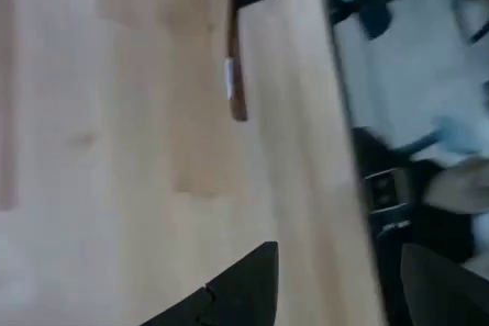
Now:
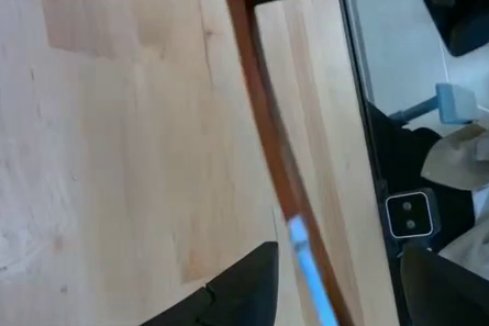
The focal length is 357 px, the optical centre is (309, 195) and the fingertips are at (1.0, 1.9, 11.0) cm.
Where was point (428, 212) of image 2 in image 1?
[395, 185]
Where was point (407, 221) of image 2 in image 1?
[382, 196]
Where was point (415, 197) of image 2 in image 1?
[388, 175]
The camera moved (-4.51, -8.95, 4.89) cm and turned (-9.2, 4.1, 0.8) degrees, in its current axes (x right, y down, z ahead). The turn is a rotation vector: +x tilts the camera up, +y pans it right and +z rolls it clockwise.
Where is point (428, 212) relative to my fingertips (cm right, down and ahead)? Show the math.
Same point in image 1: (395, 185)
Lens distortion: small
With the camera's turn undone = (395, 185) rotated by (9.2, -4.1, -0.8) degrees = (369, 126)
Parallax in y = 126 - 212 = -86 px
Pixels from centre = 126 - 195 = -69 px
Depth = (focal length * move down - pixels from centre * move ahead) / parallax = (357 * (-8.95) - (-69) * 4.89) / (-86) = (-3195.15 - (-337.41)) / (-86) = -2857.74 / (-86) = 33.2 cm
Right of the camera = (x - centre x) * depth / focal length = (428 - 309) * 33.2 / 357 = 11.1 cm
Down from the camera = (y - centre y) * depth / focal length = (212 - 195) * 33.2 / 357 = 1.6 cm
From the fingertips = (right, down, depth) - fingertips = (11.1, 1.6, 33.2) - (1.0, 1.9, 11.0) = (10.1, -0.3, 22.2) cm
Between the fingers? no
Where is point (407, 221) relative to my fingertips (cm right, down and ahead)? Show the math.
Same point in image 1: (382, 196)
Lens distortion: small
With the camera's turn undone = (382, 196) rotated by (9.2, -4.1, -0.8) degrees = (356, 138)
Parallax in y = 138 - 221 = -83 px
Pixels from centre = 138 - 195 = -57 px
Depth = (focal length * move down - pixels from centre * move ahead) / parallax = (357 * (-8.95) - (-57) * 4.89) / (-83) = (-3195.15 - (-278.73)) / (-83) = -2916.42 / (-83) = 35.1 cm
Right of the camera = (x - centre x) * depth / focal length = (407 - 309) * 35.1 / 357 = 9.6 cm
Down from the camera = (y - centre y) * depth / focal length = (221 - 195) * 35.1 / 357 = 2.6 cm
From the fingertips = (right, down, depth) - fingertips = (9.6, 2.6, 35.1) - (1.0, 1.9, 11.0) = (8.6, 0.7, 24.1) cm
Between the fingers? no
